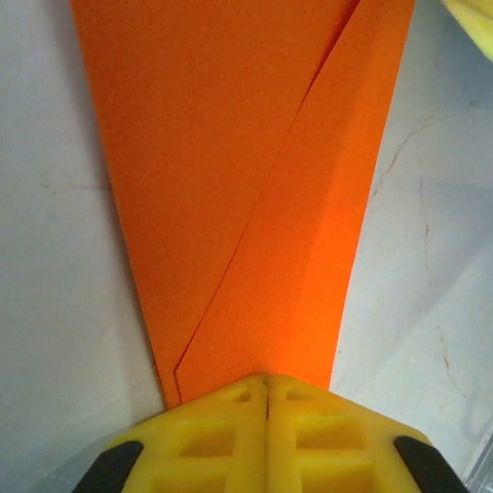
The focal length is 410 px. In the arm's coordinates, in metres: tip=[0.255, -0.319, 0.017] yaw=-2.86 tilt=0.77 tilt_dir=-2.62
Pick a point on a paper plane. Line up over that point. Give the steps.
Paper plane: pixel (241, 205)
Spot straight below the gripper: (262, 392)
Error right in the image ≈ -0.007 m
Error up in the image ≈ 0.046 m
Image right, in the arm's axes = (cos(yaw), sin(yaw)) = (cos(-2.86), sin(-2.86)) = (-0.961, -0.278)
Image up, in the arm's axes = (-sin(yaw), cos(yaw)) = (0.278, -0.961)
Move = error right · image right + error up · image up = -0.007 · (-0.961, -0.278) + 0.046 · (0.278, -0.961) = (0.020, -0.042) m
Goal = tip + move = (0.255, -0.319) + (0.020, -0.042) = (0.275, -0.361) m
Length of the move = √(0.020² + (-0.042)²) = 0.047 m
Lined up to begin with (within 0.02 m)? 0.047 ≥ 0.02, so no
